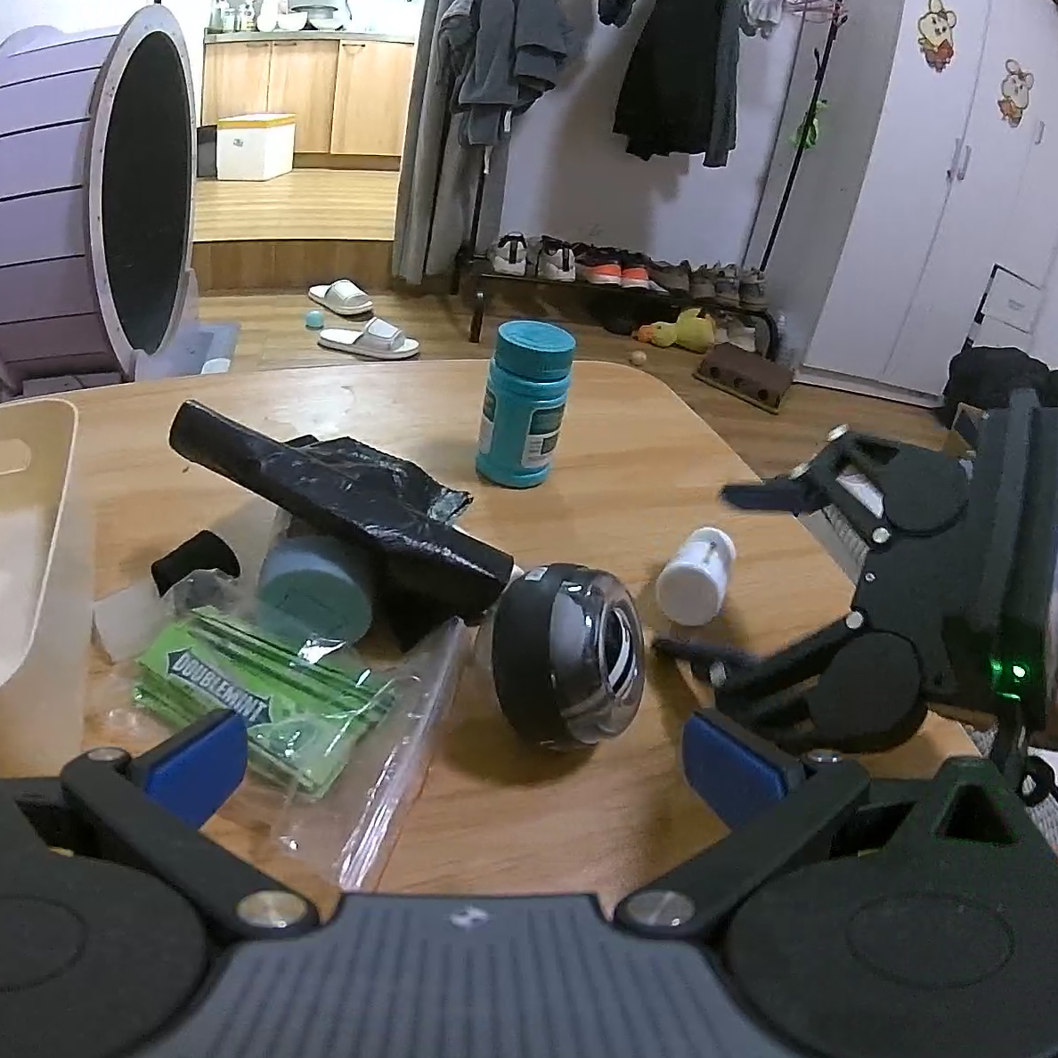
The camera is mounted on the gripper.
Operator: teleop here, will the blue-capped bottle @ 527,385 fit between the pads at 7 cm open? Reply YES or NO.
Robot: YES
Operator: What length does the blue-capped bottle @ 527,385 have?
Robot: About 9.8 cm
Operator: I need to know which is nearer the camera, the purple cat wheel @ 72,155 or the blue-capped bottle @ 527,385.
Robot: The blue-capped bottle
